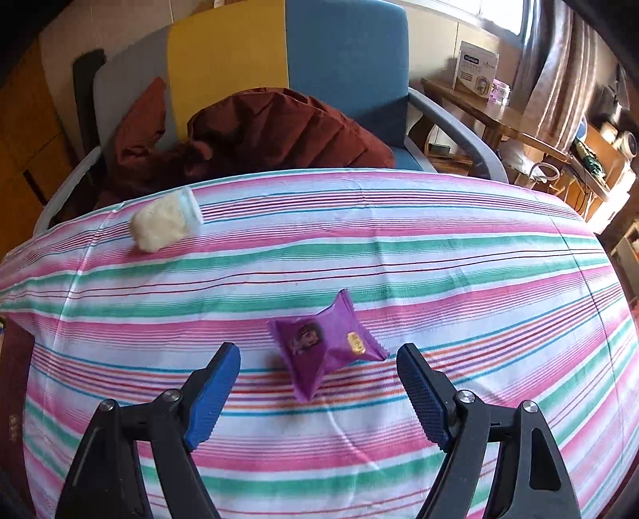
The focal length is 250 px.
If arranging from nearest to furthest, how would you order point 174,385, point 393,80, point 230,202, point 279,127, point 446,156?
point 174,385
point 230,202
point 279,127
point 393,80
point 446,156

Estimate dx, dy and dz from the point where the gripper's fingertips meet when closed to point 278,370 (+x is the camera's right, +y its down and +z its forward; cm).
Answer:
(-2.7, 2.4, 2.6)

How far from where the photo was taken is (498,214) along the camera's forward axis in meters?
0.247

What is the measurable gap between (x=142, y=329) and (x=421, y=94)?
3.006 ft

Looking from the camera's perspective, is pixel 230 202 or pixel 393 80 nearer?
pixel 230 202

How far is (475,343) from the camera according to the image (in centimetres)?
16.3

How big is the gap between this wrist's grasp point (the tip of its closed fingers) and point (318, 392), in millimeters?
41

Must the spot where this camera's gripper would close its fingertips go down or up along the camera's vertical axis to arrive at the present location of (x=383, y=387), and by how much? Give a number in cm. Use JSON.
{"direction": "down", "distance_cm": 3.5}

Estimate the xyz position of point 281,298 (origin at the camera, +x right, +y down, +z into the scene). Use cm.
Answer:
(-2.7, 1.4, 18.5)

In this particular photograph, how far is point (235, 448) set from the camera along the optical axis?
0.405 ft

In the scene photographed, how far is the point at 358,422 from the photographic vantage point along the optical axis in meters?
0.136

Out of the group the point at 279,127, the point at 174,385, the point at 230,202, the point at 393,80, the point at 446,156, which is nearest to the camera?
the point at 174,385

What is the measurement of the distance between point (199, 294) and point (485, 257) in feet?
0.892

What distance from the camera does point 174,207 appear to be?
0.190 m

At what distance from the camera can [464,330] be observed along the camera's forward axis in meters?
0.168

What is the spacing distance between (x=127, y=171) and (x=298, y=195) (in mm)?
498

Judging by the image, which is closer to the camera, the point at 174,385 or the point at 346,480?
the point at 346,480

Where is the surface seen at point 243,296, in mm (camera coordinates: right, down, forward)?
(-58, 13, 185)

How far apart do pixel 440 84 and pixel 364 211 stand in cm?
95.4

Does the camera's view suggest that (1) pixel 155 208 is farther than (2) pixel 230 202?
No

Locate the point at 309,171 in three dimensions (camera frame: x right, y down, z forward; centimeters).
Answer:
(-1.0, -13.0, 27.9)

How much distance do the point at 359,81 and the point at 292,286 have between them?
2.336 ft

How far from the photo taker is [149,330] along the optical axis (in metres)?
0.166

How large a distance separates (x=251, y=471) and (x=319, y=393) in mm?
72

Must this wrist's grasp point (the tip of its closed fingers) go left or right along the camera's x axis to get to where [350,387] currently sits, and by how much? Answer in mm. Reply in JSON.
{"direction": "right", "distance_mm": 20}

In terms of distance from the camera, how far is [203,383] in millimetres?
79

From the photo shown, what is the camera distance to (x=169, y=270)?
19.8 centimetres
